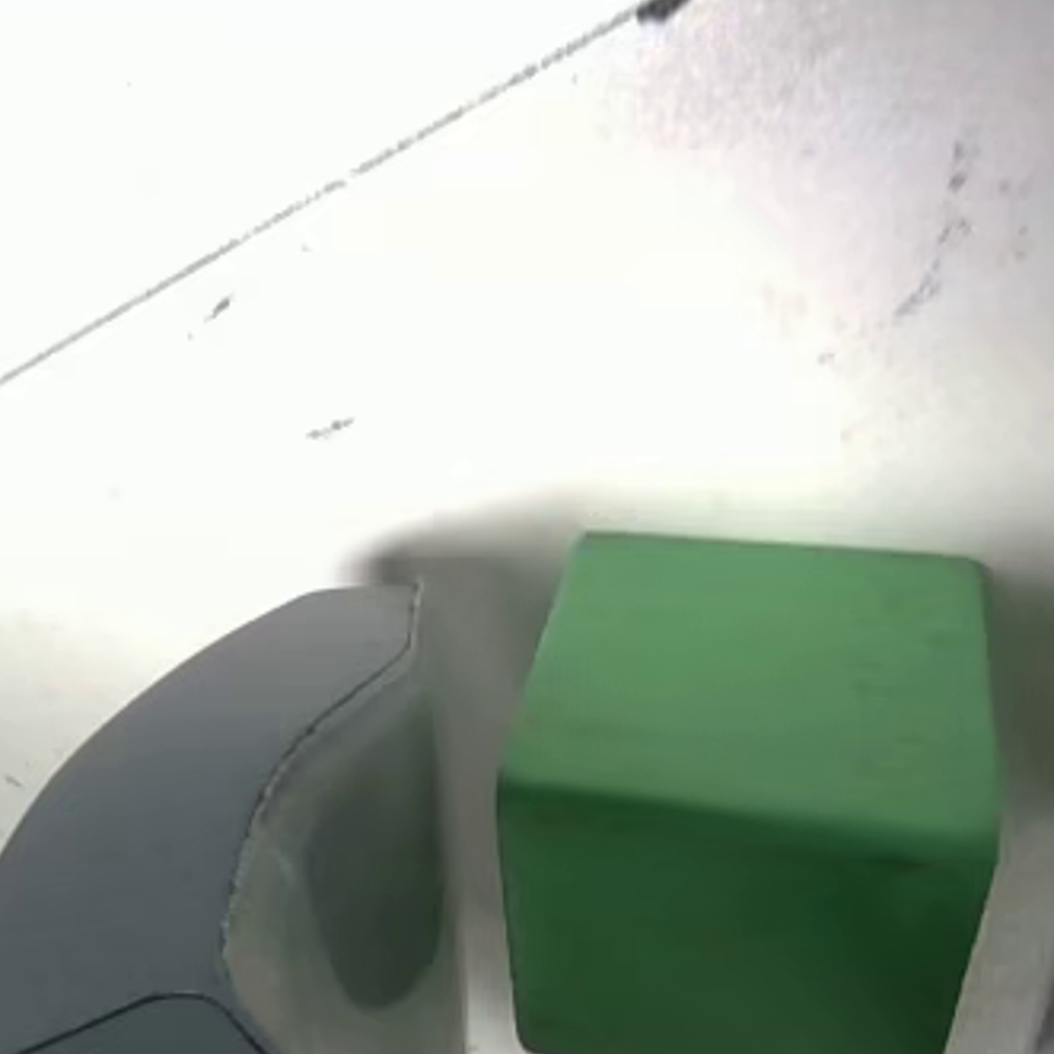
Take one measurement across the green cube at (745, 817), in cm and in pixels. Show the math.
Physical size ≈ 4.0 cm
Endpoints: (497, 802), (999, 834)
Apparent size = √((999 - 497)² + (834 - 802)²) = 503 px
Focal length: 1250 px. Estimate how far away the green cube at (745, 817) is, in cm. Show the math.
Distance = focal length × physical size / apparent size = 1250 × 4.0 / 503 = 9.9 cm
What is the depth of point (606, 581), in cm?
12.6
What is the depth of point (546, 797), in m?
0.106
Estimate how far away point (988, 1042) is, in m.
0.167
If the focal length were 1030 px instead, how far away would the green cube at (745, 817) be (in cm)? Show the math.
Distance = focal length × physical size / apparent size = 1030 × 4.0 / 503 = 8.2 cm
